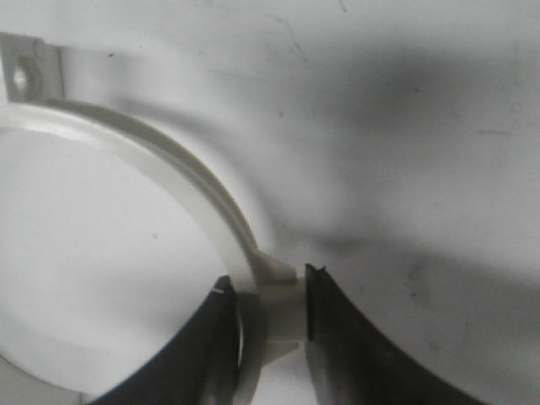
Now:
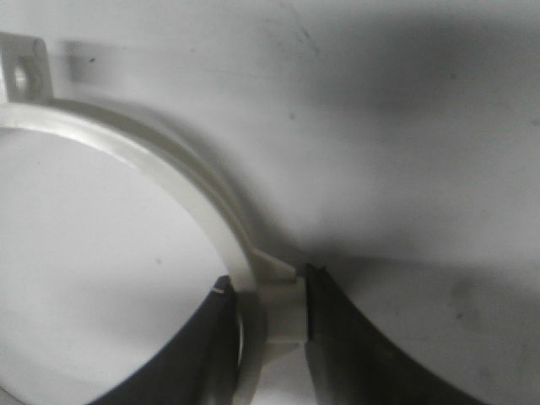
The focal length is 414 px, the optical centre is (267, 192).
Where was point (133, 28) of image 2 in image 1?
[149, 30]
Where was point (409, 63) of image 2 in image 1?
[381, 78]
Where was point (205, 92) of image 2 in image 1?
[208, 89]
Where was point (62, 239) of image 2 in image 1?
[66, 213]
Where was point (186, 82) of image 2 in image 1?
[191, 80]
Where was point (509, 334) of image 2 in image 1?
[454, 312]
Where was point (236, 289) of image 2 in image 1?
on the gripper
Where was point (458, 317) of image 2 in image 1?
[412, 296]
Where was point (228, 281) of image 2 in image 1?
on the gripper
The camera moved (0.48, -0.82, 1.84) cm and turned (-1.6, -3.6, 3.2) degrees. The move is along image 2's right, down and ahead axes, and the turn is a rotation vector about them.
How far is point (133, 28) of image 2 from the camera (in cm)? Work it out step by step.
In image 1: (149, 30)
Lens distortion: small
Corrected for the turn = (149, 30) rotated by (1.6, 3.6, -3.2) degrees = (166, 25)
Parallax in x = 166 − 133 = 33 px
Pixels from centre = 166 − 267 = -101 px
Depth = (focal length × move right − pixels from centre × move ahead) ÷ parallax = (414 × 0.48 − (-101) × 1.84) ÷ 33 = (198.72 − (-185.84)) ÷ 33 = 384.56 ÷ 33 = 11.7 cm
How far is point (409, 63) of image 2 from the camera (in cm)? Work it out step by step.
In image 1: (381, 78)
Lens distortion: small
Corrected for the turn = (381, 78) rotated by (1.6, 3.6, -3.2) degrees = (403, 56)
Parallax in y = 56 − 63 = -7 px, too small to triangulate
Estimated depth ≈ 10.9 cm
